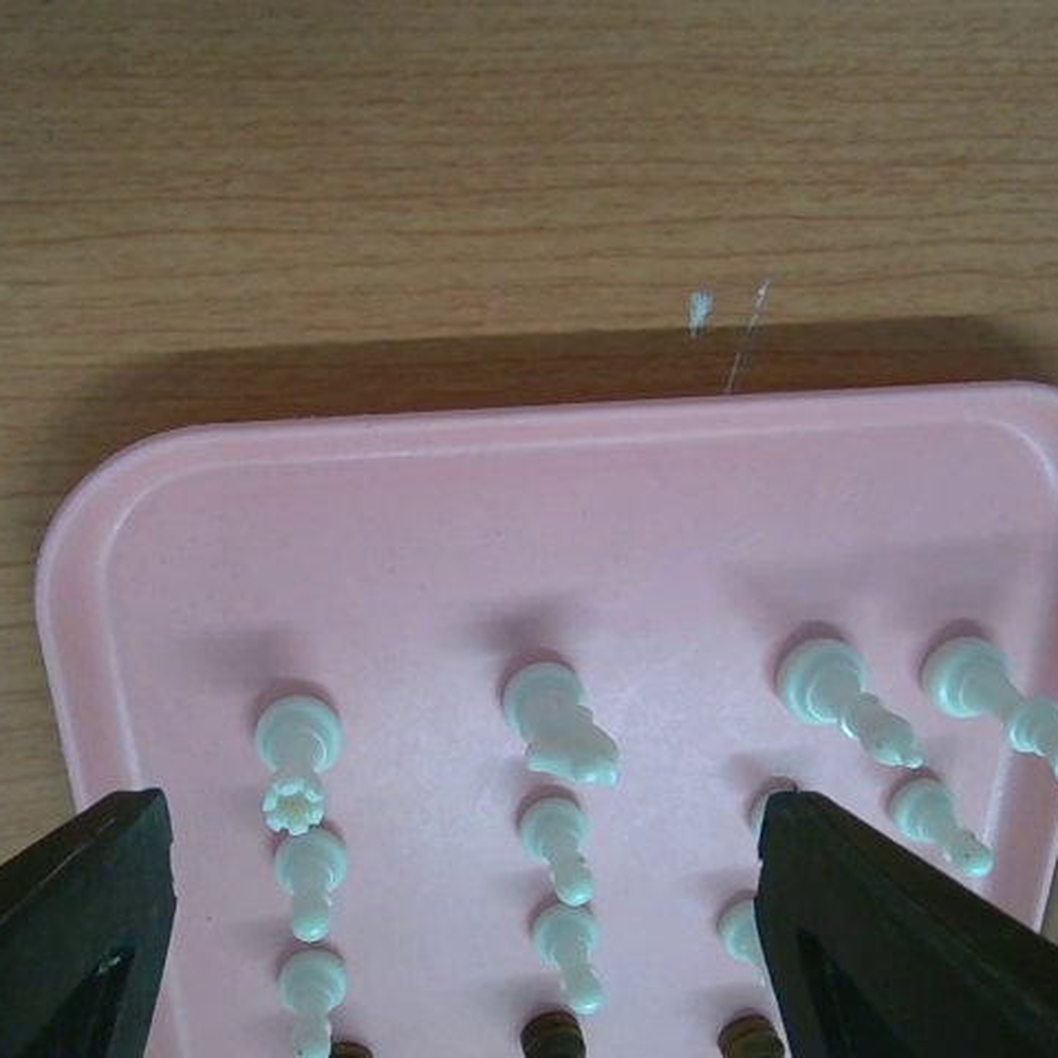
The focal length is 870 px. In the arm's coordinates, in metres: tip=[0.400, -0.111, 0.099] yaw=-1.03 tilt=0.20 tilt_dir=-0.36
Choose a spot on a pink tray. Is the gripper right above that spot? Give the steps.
Pink tray: at (384, 563)
Where the gripper would land: (401, 581)
Offset right in the picture ≈ -0.002 m
Offset up in the picture ≈ 0.004 m
Picture right, in the arm's axes = (cos(yaw), sin(yaw)) = (cos(-1.03), sin(-1.03)) = (0.515, -0.857)
Picture up, in the arm's axes = (-sin(yaw), cos(yaw)) = (0.857, 0.515)
Move = offset right × picture right + offset up × picture up = -0.002 × (0.515, -0.857) + 0.004 × (0.857, 0.515) = (0.002, 0.004) m
Target = tip + move = (0.400, -0.111) + (0.002, 0.004) = (0.402, -0.107) m
Length of the move = √(0.002² + 0.004²) = 0.004 m
Lined up (within 0.02 m)? 0.004 < 0.02, so yes
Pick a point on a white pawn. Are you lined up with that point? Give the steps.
White pawn: at (818, 684)
Where the gripper would land: (401, 581)
Offset right in the picture ≈ 0.090 m
Offset up in the picture ≈ -0.026 m
Picture right, in the arm's axes = (cos(yaw), sin(yaw)) = (cos(-1.03), sin(-1.03)) = (0.515, -0.857)
Picture up, in the arm's axes = (-sin(yaw), cos(yaw)) = (0.857, 0.515)
Move = offset right × picture right + offset up × picture up = 0.090 × (0.515, -0.857) + (-0.026) × (0.857, 0.515) = (0.024, -0.091) m
Target = tip + move = (0.400, -0.111) + (0.024, -0.091) = (0.424, -0.202) m
Length of the move = √(0.024² + (-0.091)²) = 0.094 m
Lined up (within 0.02 m)? 0.094 ≥ 0.02, so no
